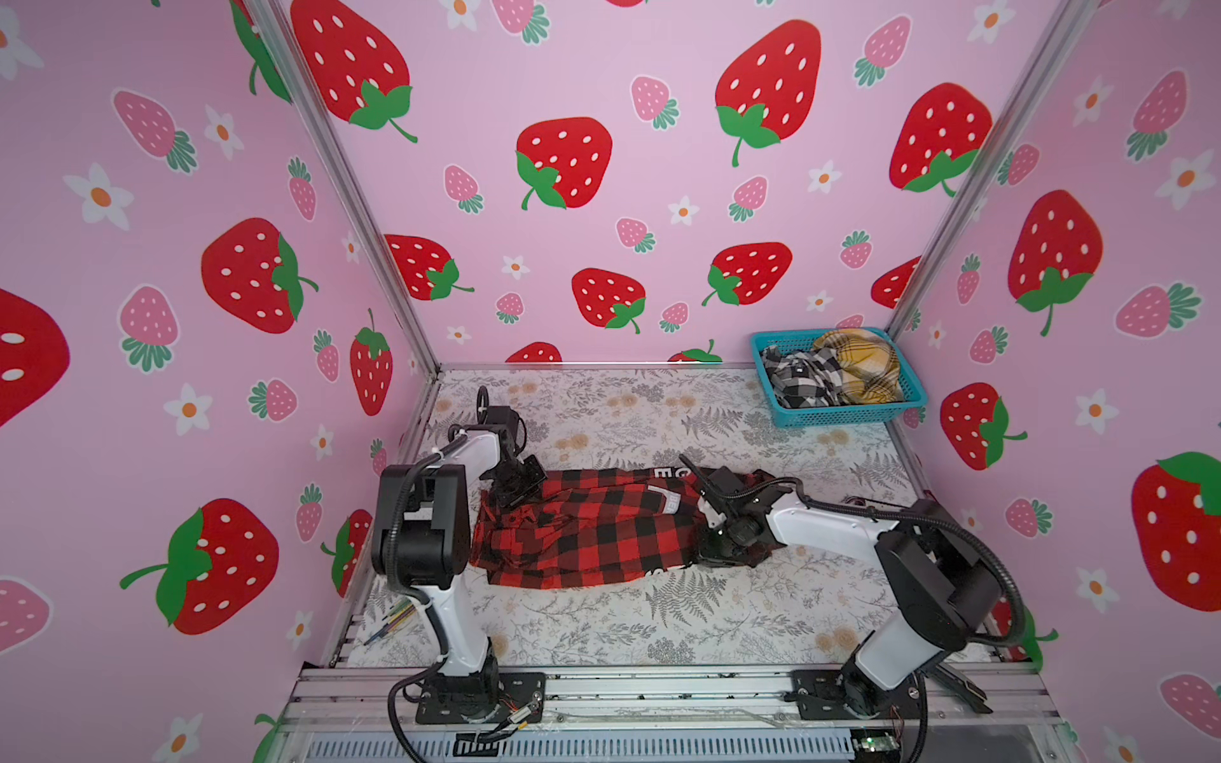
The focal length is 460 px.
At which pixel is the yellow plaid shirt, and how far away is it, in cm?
(869, 367), 108.8 cm
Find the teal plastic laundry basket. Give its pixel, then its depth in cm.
(813, 376), 108.6 cm
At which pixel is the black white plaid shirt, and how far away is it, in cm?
(800, 379), 106.9 cm
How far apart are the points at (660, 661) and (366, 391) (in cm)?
78.5
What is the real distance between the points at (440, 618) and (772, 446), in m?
0.778
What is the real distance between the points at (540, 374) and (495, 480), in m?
0.449
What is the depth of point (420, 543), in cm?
51.4
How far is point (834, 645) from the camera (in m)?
0.809
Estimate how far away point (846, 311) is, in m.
1.152
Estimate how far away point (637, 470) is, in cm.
103.6
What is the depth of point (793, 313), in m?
1.159
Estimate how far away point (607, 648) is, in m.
0.807
